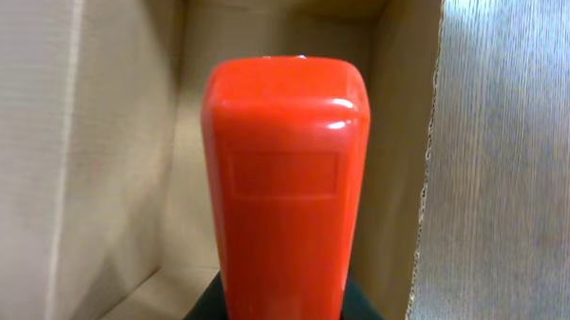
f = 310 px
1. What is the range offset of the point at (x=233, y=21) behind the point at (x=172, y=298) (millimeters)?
39
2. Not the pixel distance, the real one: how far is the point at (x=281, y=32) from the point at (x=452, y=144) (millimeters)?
142
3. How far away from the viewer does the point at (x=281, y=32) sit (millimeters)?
211
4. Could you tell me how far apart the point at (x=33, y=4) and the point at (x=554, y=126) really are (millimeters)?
303
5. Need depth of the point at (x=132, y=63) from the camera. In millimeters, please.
153
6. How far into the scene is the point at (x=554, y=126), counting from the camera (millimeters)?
214
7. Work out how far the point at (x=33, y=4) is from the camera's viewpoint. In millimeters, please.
115
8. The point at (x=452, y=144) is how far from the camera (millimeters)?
214
